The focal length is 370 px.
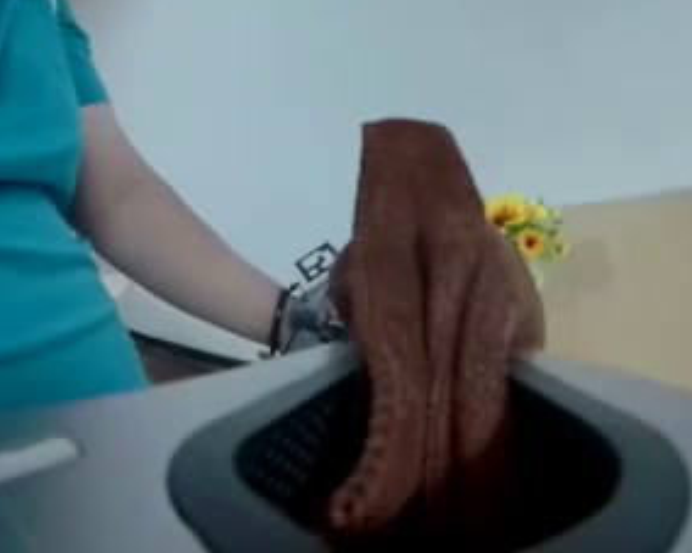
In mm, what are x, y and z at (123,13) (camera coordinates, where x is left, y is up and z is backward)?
(1110, 1119, -1353)

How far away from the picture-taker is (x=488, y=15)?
2.320 feet

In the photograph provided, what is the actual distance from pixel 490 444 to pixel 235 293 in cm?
40.7

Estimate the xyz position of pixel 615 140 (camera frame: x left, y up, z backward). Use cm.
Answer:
(-65.9, 30.8, -70.5)

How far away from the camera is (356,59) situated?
93.7 centimetres

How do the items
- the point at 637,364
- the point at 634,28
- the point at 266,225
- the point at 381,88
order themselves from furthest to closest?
the point at 266,225 → the point at 381,88 → the point at 634,28 → the point at 637,364

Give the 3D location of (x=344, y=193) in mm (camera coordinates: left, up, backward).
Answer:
(8, 263, -1173)

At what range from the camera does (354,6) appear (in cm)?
86.1

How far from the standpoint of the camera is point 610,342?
1.318ft

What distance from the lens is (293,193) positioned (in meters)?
1.290

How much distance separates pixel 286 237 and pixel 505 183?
0.831 meters

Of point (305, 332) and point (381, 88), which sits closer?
point (305, 332)

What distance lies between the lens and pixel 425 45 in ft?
2.697

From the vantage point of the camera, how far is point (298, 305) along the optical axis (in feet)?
1.446

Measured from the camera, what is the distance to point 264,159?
1.286 metres

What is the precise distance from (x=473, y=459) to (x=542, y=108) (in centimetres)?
92.2

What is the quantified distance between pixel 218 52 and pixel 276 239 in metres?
0.735

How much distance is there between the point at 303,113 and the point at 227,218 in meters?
0.612

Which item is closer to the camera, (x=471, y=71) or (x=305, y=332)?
(x=305, y=332)

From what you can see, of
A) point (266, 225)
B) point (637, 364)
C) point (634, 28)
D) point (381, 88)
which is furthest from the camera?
point (266, 225)

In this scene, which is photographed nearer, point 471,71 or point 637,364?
point 637,364

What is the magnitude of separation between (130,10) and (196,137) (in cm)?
71.9

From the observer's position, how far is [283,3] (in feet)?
3.156
